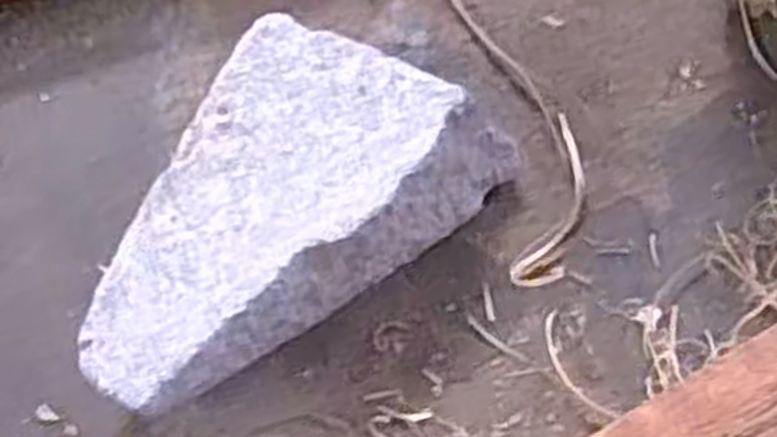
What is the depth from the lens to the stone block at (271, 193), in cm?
53.7
